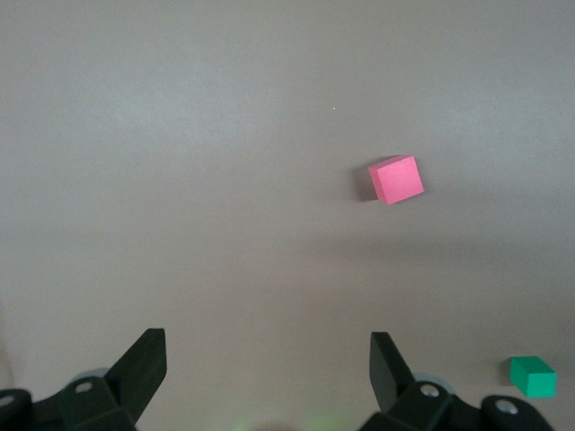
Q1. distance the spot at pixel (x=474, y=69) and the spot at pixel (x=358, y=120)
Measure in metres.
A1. About 0.202 metres

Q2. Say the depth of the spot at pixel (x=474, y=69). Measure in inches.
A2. About 21.9 inches

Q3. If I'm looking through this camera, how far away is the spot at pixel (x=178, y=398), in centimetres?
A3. About 68.6 centimetres

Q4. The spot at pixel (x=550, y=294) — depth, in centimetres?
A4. About 63.5 centimetres

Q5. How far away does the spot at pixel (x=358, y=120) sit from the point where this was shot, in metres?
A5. About 0.573 metres

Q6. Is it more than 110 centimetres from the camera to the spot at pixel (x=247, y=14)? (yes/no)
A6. No

